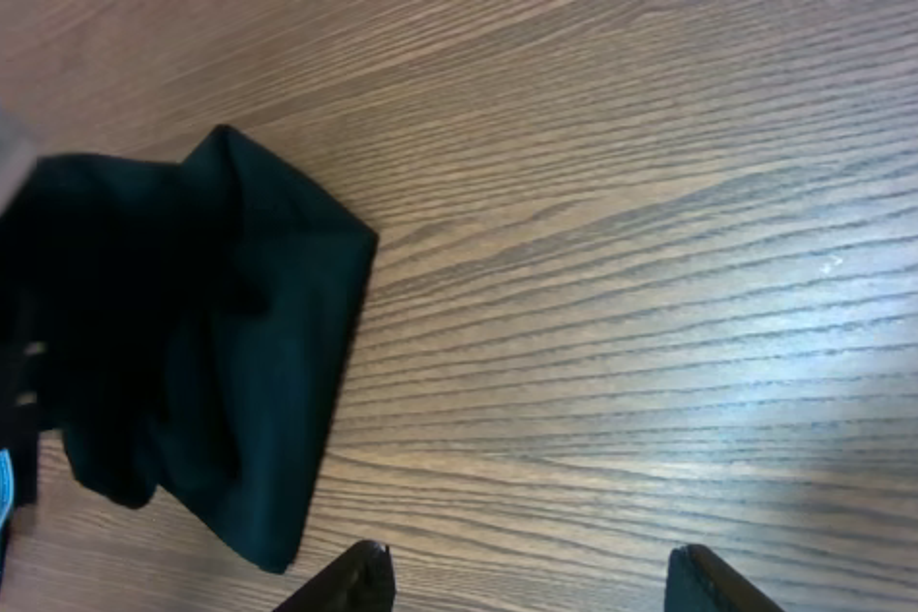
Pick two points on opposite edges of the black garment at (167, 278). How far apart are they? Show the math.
True span: about 22.9 cm
Edges: (110, 497), (203, 142)
Span in the image = sqrt((203 - 110)^2 + (497 - 142)^2) = 367 px
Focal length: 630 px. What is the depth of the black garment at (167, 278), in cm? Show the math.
Distance = focal length * true span / span in the image = 630 * 22.9 / 367 = 39.3 cm
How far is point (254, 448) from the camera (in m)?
0.368
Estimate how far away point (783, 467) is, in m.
0.249
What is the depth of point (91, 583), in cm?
45.3
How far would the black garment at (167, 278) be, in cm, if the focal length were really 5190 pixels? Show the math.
Distance = focal length * true span / span in the image = 5190 * 22.9 / 367 = 323.8 cm
